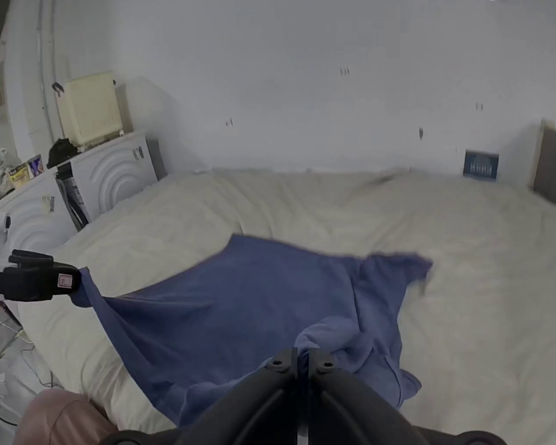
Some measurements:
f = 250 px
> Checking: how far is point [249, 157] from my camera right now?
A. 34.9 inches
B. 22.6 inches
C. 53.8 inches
C
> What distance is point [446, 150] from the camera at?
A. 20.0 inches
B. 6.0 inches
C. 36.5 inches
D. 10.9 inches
C
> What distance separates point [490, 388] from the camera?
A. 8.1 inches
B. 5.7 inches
A
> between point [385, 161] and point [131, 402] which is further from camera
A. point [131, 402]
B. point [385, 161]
B
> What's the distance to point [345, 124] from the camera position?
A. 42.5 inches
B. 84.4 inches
A
